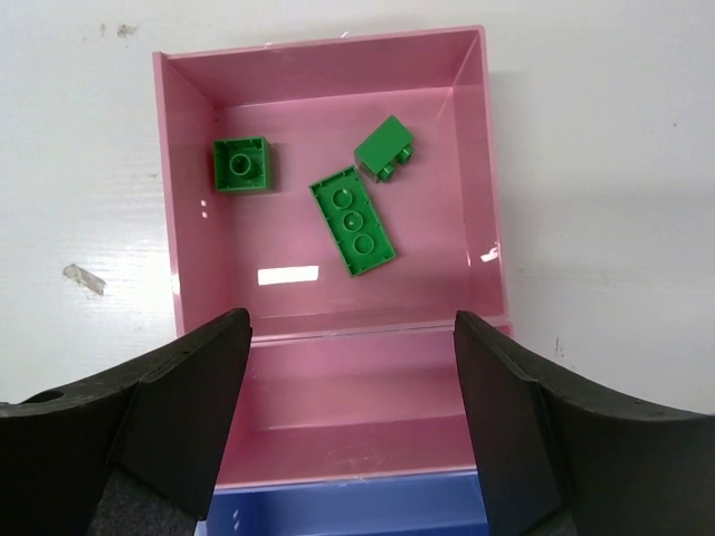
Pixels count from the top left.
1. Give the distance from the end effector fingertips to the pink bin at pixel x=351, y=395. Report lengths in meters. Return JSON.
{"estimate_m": 0.155}
